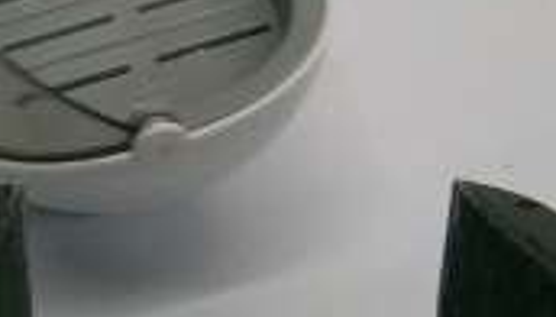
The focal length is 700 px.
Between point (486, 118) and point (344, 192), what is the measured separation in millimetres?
58

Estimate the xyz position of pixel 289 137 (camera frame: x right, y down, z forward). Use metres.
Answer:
(0.002, -0.006, 0.195)

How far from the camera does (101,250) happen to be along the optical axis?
15.8 cm

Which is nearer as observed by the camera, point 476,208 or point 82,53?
point 476,208

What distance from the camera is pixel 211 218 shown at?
172 mm

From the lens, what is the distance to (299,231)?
17.6cm

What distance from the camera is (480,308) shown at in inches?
3.78

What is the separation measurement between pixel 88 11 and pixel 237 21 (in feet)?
0.116

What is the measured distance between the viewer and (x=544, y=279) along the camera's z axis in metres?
0.084

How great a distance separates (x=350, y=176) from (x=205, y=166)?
0.217 ft

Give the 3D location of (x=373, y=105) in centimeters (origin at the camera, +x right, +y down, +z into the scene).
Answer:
(2.7, -1.5, 21.2)

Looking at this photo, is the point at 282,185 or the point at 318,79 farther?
the point at 318,79

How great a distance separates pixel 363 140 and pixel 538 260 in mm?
118

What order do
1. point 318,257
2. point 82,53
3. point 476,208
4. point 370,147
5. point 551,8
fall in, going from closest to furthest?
1. point 476,208
2. point 82,53
3. point 318,257
4. point 370,147
5. point 551,8

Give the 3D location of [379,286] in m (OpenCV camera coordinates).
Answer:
(0.023, 0.031, 0.172)

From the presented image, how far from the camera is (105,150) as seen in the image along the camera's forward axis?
12.4 cm

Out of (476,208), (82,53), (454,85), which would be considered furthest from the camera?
(454,85)

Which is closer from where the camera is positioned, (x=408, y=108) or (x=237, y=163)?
(x=237, y=163)

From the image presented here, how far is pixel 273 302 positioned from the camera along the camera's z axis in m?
0.161

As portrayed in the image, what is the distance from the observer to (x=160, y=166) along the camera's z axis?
0.423 ft

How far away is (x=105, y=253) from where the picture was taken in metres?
0.157

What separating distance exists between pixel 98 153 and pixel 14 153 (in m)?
0.016

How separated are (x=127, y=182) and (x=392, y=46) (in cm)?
12.5
